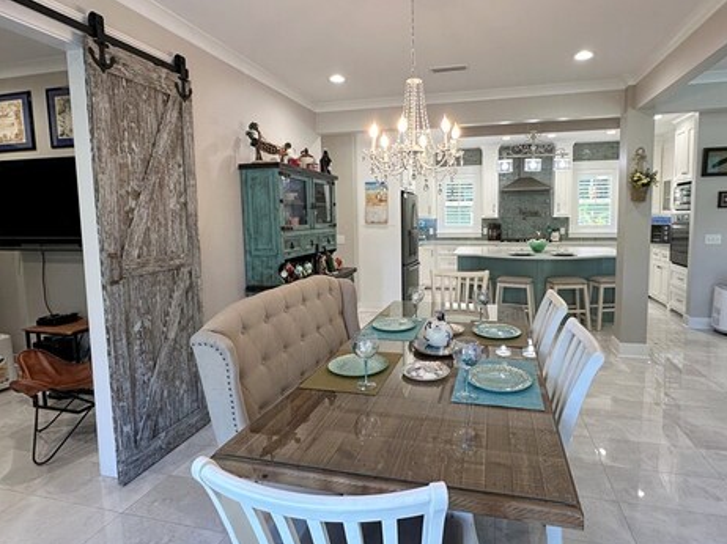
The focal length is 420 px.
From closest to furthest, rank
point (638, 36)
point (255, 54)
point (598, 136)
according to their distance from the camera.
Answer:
point (638, 36) < point (255, 54) < point (598, 136)

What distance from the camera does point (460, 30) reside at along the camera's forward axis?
109 inches

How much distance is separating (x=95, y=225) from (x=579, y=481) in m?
2.90

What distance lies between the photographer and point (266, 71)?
12.2 ft

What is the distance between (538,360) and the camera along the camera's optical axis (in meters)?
2.10

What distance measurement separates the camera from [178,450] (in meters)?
2.86

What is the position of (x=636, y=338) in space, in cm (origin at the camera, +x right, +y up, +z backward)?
(276, -67, -404)

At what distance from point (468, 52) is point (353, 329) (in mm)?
2313

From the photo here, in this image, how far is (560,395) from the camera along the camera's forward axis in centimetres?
173

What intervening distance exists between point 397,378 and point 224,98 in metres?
2.64

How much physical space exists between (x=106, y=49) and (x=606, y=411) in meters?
3.87

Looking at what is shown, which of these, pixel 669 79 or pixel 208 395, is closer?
pixel 208 395

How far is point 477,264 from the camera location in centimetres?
550

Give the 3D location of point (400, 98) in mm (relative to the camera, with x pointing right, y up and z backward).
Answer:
(412, 1866, -4376)

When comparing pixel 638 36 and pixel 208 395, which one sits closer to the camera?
pixel 208 395

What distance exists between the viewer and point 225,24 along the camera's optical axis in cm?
280

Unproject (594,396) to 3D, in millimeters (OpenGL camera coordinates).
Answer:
(1842, -985, -3240)

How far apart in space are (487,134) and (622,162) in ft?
6.44

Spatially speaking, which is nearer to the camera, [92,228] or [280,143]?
[92,228]

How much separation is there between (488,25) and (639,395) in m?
3.02

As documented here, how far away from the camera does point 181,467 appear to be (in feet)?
8.74

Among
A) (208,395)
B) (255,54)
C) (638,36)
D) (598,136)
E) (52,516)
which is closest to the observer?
(208,395)

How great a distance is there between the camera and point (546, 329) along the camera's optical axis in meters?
2.21
